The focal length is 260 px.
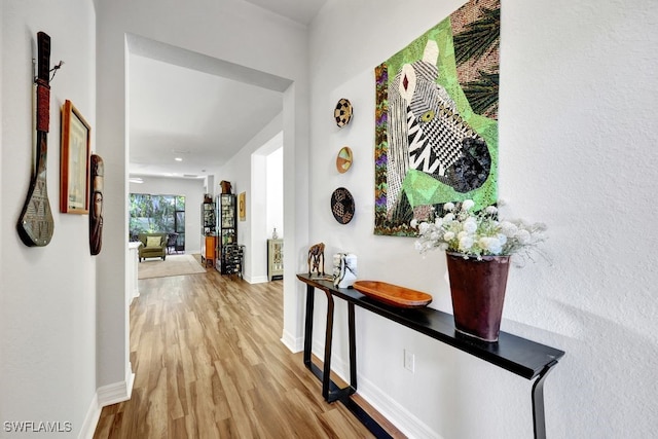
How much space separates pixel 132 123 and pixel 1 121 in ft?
14.3

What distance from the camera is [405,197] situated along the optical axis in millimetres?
1526

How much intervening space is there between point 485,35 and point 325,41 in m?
1.56

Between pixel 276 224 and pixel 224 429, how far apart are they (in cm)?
449

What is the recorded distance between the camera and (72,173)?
1.29 meters

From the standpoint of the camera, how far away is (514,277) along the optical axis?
1.08 metres

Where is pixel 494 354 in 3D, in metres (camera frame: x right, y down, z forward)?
(0.56, 0.46, 0.90)

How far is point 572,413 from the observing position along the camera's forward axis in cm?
93

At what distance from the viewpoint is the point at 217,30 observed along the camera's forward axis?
214 cm

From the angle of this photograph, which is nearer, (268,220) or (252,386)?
(252,386)

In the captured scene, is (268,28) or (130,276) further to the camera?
(130,276)

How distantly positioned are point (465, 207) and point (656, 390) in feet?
2.45

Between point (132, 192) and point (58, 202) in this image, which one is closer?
point (58, 202)

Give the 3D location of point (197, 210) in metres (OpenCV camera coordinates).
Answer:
(-5.20, -0.37, 10.47)

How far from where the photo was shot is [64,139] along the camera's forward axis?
1.21 meters

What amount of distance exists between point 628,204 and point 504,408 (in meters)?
0.91

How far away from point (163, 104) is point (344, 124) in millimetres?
3011

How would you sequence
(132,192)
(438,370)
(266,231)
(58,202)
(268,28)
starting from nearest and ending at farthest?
(58,202), (438,370), (268,28), (266,231), (132,192)

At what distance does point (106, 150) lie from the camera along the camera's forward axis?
5.90 ft

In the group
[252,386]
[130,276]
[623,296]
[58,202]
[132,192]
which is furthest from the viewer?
[132,192]

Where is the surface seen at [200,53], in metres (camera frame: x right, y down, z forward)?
(-1.01, -1.31, 2.08)

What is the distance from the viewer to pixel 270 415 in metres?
1.69

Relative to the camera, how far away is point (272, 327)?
3090 mm
